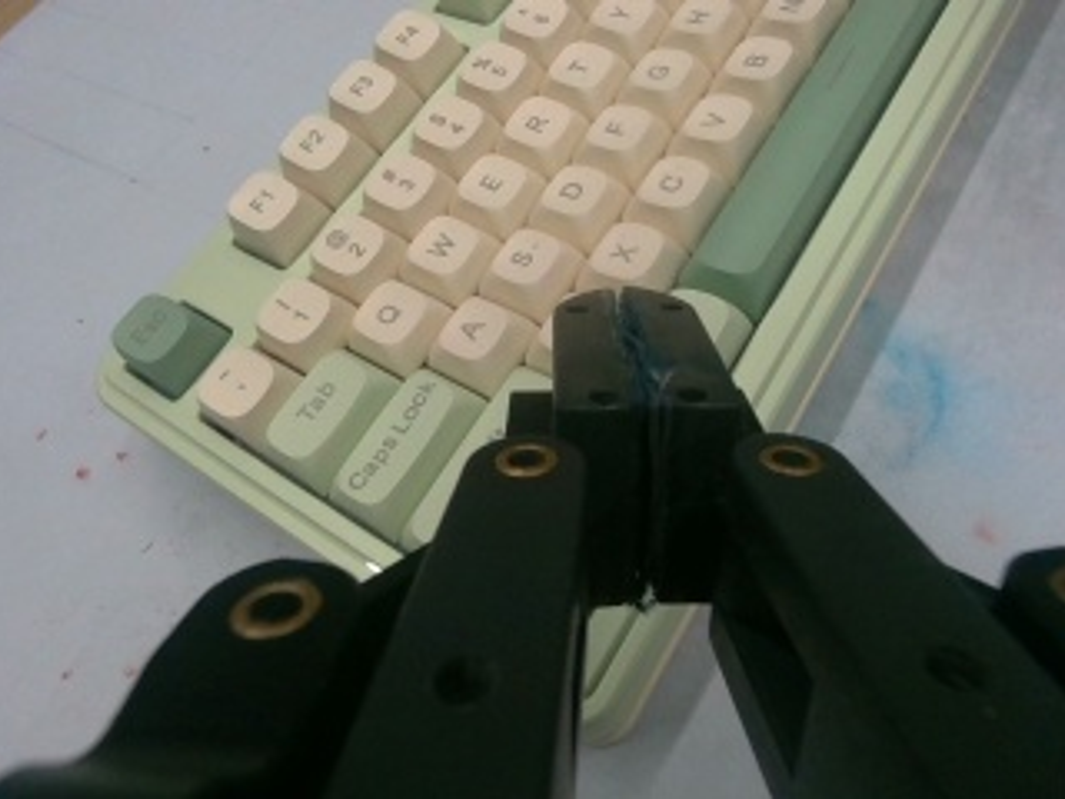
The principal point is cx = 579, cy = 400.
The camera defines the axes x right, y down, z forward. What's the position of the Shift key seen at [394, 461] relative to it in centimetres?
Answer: [-3.5, 1.1, 13.5]
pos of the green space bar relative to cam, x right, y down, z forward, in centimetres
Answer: [3.2, -2.9, 13.9]
